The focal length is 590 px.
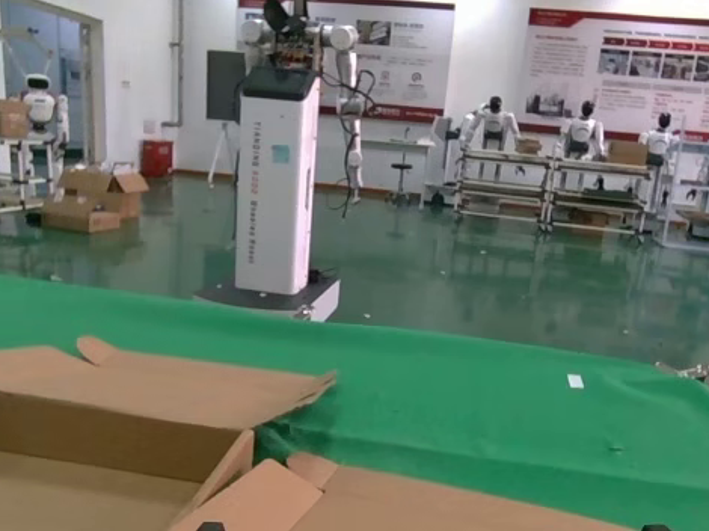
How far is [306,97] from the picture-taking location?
8.192 feet

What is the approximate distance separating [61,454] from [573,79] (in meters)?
6.798

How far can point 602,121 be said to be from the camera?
6.379 m

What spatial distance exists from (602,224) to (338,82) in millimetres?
4455

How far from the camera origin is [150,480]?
46.0 centimetres

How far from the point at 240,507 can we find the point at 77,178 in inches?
204.77

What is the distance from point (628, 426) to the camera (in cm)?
58.4

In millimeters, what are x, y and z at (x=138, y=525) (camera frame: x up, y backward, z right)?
(-180, -408, -150)

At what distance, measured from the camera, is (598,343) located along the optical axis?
10.368 feet

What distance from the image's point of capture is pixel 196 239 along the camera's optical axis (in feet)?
15.409

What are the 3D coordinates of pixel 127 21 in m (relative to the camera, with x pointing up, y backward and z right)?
(2.610, -6.569, -2.427)

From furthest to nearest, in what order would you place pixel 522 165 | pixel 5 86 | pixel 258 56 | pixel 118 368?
pixel 522 165
pixel 5 86
pixel 258 56
pixel 118 368

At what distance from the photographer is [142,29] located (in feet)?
22.159

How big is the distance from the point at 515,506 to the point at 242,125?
7.488 feet

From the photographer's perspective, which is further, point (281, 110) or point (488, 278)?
point (488, 278)

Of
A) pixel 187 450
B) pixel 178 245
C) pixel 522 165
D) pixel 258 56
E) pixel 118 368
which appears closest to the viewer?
pixel 187 450

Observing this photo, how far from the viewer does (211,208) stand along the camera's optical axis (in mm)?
5953

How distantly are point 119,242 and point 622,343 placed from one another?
3534 mm

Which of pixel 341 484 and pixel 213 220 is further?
pixel 213 220

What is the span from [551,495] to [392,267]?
3.882m

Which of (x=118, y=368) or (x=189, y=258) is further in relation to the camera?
(x=189, y=258)

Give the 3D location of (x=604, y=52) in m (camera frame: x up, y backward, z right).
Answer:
(2.285, -6.256, 2.673)

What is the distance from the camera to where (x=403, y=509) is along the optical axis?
0.428 meters
